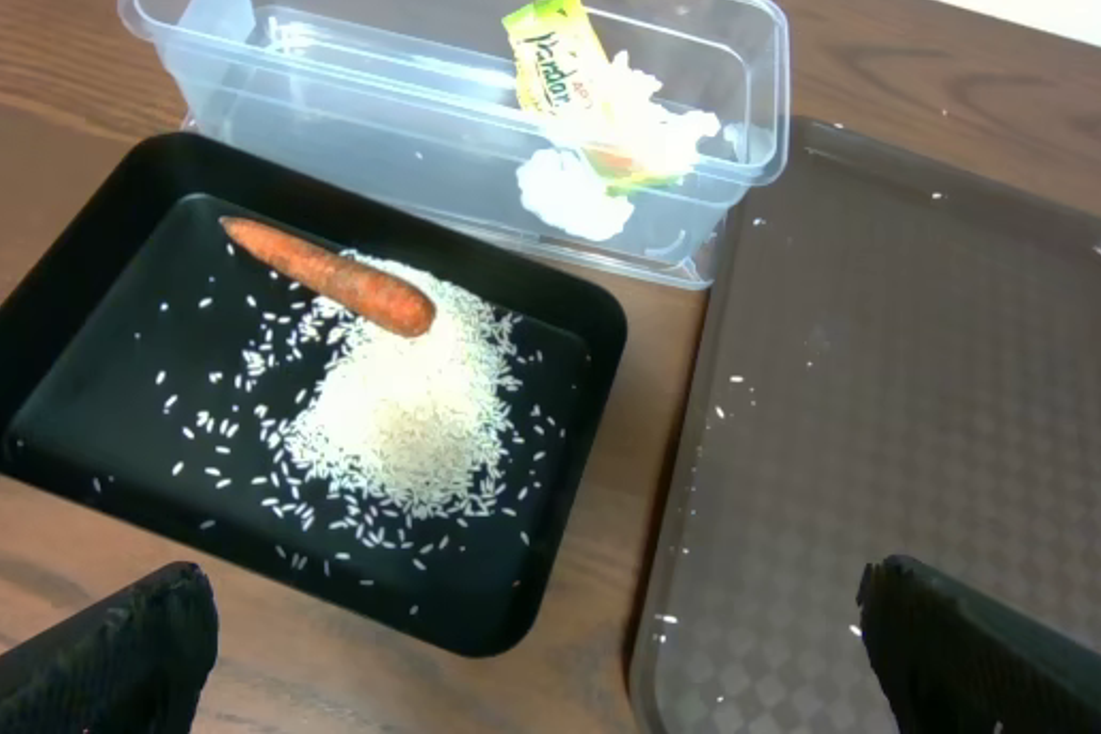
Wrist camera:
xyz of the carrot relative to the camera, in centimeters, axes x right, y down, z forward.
(-9.8, -3.7, 35.5)
